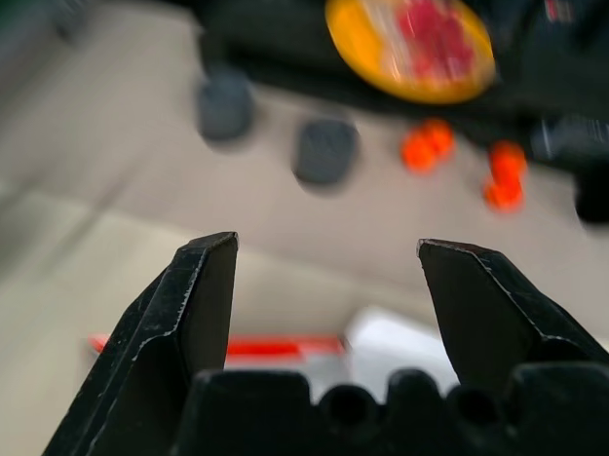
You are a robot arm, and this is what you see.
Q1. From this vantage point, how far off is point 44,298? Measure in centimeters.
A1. 27.4 centimeters.

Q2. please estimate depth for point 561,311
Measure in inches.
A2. 2.6 inches.

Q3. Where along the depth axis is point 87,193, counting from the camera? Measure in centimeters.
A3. 33.3 centimeters.

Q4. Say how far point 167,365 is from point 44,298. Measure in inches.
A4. 10.7 inches.

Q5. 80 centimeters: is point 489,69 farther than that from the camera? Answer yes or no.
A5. No.

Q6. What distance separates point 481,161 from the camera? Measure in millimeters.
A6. 419 millimeters.

